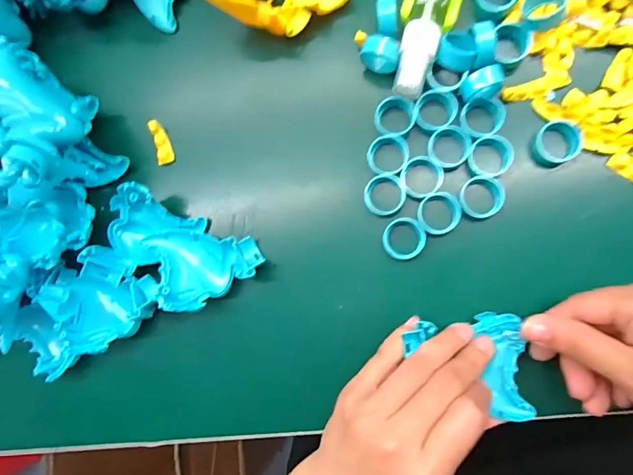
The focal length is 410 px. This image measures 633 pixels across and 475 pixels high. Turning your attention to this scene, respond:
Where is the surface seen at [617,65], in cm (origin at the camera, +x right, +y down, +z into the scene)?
(18.4, -10.5, 23.6)

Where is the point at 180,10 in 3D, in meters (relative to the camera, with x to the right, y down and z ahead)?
(-0.098, -0.165, 0.304)

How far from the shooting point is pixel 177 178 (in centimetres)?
30.8

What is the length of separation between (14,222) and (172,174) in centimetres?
10.6

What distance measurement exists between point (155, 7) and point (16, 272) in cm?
20.3

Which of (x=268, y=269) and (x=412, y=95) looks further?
(x=268, y=269)

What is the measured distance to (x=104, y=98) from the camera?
0.303 meters

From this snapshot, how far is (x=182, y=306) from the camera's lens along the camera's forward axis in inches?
10.20

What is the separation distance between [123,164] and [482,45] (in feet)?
0.821

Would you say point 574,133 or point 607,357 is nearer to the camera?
point 607,357

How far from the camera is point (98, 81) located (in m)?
0.308

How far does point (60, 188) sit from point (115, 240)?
49 millimetres

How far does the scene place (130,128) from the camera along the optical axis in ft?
0.994

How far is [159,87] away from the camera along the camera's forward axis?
304 millimetres

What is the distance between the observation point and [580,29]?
0.242 m

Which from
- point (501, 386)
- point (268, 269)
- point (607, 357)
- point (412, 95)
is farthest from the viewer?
point (268, 269)

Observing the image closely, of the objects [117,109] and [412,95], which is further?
[117,109]

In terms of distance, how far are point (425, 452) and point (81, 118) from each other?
11.52 inches

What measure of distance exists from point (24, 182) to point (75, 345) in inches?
4.25

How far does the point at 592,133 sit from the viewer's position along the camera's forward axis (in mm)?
238

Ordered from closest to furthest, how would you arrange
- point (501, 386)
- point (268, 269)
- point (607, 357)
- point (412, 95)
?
point (607, 357) → point (501, 386) → point (412, 95) → point (268, 269)

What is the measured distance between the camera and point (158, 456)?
86.5 cm

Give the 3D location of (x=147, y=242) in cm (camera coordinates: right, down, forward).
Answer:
(-11.0, 0.3, 27.6)
